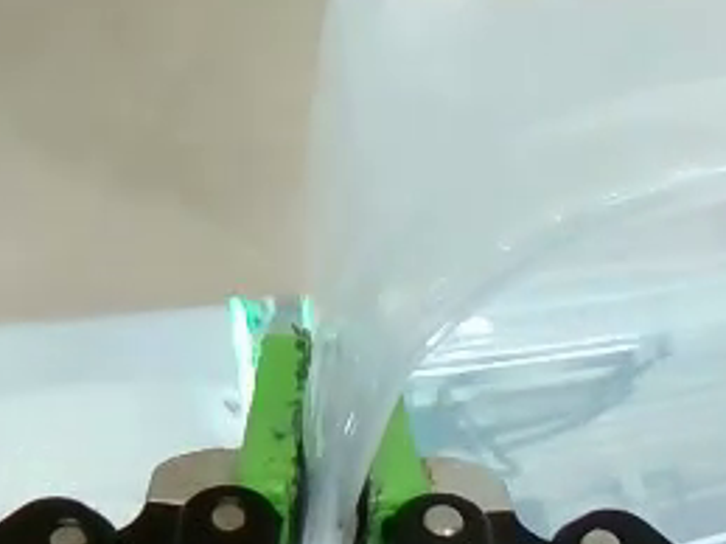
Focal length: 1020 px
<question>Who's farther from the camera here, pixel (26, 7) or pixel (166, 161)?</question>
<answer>Pixel (166, 161)</answer>
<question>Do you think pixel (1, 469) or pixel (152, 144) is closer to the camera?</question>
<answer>Pixel (152, 144)</answer>
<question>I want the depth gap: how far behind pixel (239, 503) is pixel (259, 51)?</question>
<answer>Around 12.0 centimetres</answer>
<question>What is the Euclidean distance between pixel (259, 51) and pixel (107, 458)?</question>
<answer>Around 20.9 centimetres</answer>
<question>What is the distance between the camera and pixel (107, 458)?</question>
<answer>Around 38.3 centimetres</answer>
